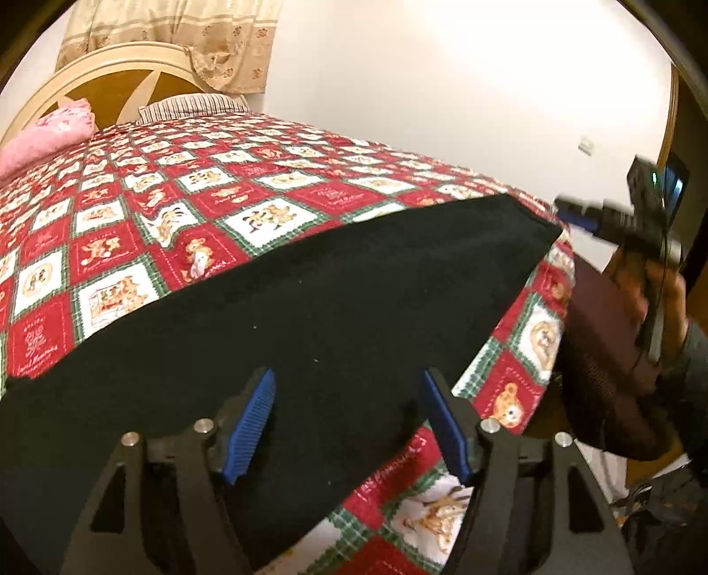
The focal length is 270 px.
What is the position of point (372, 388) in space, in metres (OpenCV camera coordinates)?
(0.016, 0.050, 0.148)

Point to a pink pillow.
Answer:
(44, 137)

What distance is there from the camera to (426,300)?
0.636ft

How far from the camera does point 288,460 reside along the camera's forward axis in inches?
4.46

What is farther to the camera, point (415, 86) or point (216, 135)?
point (415, 86)

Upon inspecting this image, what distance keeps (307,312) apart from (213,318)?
6.0 centimetres

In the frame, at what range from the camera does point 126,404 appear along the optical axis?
0.334 ft

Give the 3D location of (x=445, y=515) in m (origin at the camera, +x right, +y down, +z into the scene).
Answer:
(0.061, 0.131, 0.118)

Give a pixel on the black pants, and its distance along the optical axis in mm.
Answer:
[310,301], 175 mm

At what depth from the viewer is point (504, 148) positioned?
3.374 feet

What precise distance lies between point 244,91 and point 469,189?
5.800 feet

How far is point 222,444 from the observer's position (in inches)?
2.63

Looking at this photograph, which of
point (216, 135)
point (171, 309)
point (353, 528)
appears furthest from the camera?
point (216, 135)

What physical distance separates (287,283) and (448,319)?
0.389 ft

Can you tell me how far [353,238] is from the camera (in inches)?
8.69

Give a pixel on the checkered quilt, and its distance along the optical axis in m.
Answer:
(177,199), 0.290 m

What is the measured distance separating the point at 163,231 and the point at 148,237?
0.064 feet

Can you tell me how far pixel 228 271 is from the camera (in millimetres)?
175

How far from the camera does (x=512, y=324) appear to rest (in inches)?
7.96

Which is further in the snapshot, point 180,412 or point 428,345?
point 428,345
